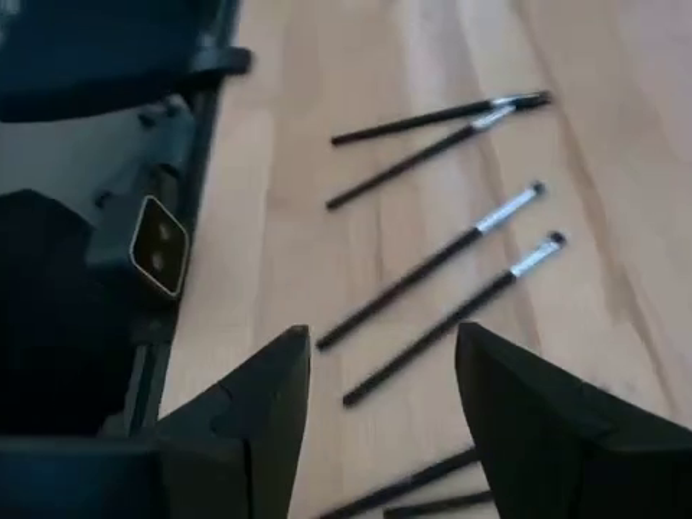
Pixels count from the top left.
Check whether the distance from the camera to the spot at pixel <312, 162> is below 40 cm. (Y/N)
Y

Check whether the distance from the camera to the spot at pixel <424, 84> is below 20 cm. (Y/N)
N

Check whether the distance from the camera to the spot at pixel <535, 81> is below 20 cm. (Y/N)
N

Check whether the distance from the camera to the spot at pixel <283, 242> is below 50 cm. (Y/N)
Y

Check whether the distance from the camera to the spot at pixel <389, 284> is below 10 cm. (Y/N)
N

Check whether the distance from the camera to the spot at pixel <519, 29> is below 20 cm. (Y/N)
N

